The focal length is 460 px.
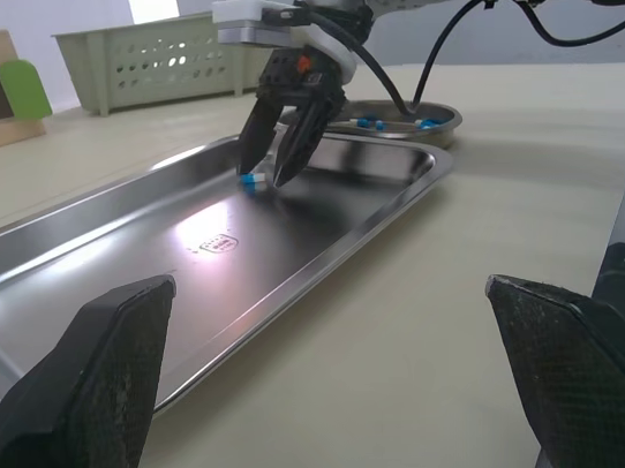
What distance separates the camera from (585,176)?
0.315 metres

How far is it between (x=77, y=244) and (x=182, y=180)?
0.102 m

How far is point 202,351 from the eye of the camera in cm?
16.9

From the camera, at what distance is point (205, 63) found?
663 mm

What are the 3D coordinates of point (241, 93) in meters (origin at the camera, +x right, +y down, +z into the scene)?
(-0.107, -0.214, 0.696)

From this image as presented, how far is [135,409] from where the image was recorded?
7.4cm

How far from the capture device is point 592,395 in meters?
0.069

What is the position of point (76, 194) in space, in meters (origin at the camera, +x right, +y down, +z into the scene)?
(-0.200, -0.034, 0.377)

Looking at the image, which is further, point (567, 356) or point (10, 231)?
point (10, 231)

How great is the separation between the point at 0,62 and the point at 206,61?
10.35 inches

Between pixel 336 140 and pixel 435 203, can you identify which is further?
pixel 336 140

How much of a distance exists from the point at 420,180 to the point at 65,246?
23.7 centimetres

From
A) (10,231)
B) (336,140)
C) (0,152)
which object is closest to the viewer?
(10,231)

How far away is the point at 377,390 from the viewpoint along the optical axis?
0.548ft

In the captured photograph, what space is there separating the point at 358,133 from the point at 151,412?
325 mm

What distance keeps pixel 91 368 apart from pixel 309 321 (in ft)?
0.486

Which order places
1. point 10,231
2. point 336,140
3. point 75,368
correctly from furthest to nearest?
1. point 336,140
2. point 10,231
3. point 75,368

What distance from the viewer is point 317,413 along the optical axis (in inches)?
6.26

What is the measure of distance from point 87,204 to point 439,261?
240 mm

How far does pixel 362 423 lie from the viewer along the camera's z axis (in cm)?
15.4

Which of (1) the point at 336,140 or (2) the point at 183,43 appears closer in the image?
(1) the point at 336,140

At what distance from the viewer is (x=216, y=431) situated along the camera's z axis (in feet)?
0.505

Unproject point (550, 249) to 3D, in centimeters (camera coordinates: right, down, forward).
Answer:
(12.5, 0.8, 24.0)
